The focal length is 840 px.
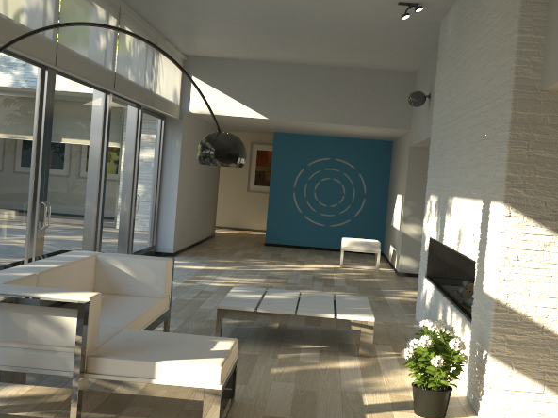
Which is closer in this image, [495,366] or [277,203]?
[495,366]

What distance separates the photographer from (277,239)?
1608 centimetres

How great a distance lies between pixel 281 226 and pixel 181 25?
21.8ft

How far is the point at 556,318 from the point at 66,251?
3.58 metres

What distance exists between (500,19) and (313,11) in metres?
3.48

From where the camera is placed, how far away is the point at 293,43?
10.7 m

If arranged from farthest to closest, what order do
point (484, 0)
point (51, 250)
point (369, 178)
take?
point (369, 178), point (51, 250), point (484, 0)

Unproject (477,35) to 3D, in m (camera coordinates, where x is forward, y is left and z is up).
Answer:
(6.14, -1.47, 1.29)

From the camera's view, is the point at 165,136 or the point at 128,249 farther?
the point at 165,136

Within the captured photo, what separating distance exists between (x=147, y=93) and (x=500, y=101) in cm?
611

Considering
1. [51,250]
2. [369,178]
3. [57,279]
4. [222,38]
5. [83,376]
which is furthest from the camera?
[369,178]

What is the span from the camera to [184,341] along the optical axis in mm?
4705

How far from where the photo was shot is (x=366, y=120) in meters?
12.5

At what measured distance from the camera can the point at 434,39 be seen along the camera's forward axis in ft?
31.1

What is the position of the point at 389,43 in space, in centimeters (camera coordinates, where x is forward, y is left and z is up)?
(1006, -134, 200)

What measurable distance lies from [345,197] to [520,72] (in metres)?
11.2

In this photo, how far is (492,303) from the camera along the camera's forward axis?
4836 mm

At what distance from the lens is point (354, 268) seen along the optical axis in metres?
13.1

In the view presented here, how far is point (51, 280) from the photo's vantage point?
522 centimetres

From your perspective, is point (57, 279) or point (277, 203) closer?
point (57, 279)

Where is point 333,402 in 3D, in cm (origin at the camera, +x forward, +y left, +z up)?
(505, -33, -117)

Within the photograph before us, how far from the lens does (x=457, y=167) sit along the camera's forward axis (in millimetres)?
6541

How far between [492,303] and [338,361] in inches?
66.4
